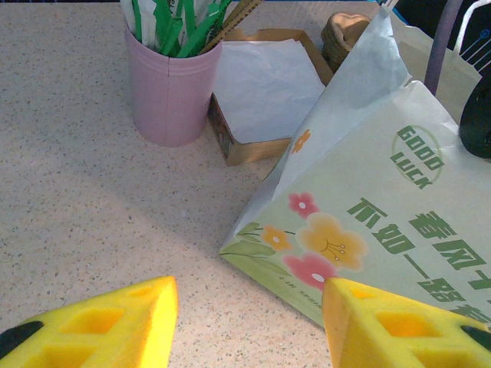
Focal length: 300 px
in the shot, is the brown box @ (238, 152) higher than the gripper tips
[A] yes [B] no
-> [A] yes
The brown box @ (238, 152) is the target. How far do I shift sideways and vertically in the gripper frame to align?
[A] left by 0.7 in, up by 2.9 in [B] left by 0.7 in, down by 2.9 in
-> [B] left by 0.7 in, down by 2.9 in
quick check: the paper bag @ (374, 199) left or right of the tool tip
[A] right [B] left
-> [A] right
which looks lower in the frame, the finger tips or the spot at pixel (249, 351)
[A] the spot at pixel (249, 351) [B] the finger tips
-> [A] the spot at pixel (249, 351)
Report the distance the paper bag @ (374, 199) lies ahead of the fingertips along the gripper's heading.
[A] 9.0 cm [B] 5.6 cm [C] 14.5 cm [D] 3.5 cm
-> [A] 9.0 cm
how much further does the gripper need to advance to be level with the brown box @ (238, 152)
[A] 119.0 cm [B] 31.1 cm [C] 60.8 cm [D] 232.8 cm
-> [B] 31.1 cm
